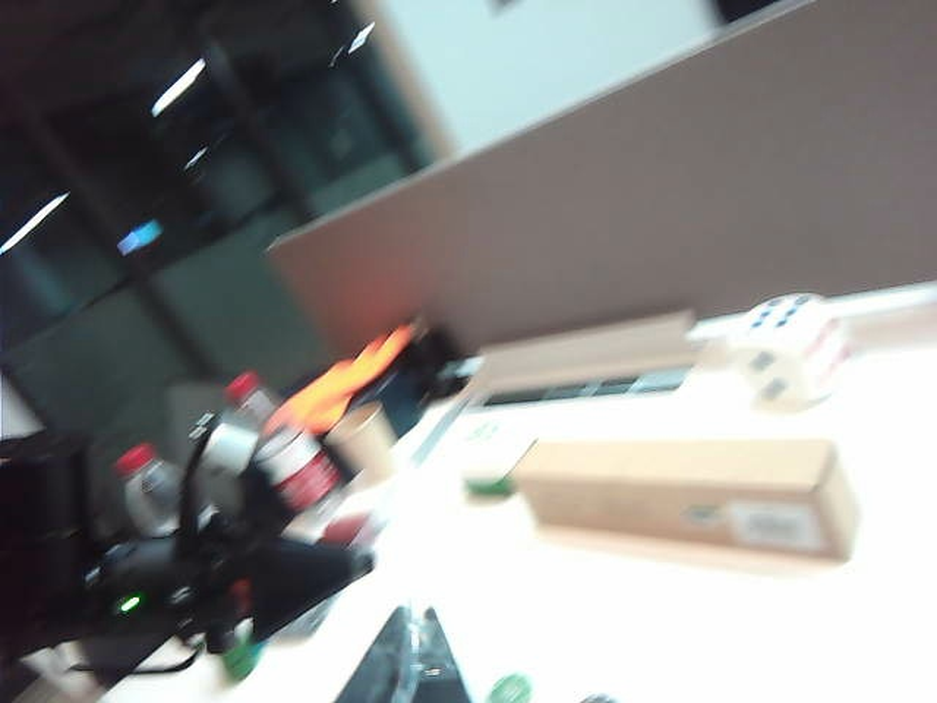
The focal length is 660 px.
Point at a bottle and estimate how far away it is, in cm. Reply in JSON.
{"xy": [290, 457], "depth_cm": 86.9}
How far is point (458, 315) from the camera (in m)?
1.078
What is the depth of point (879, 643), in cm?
40.4
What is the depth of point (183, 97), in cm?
370.0
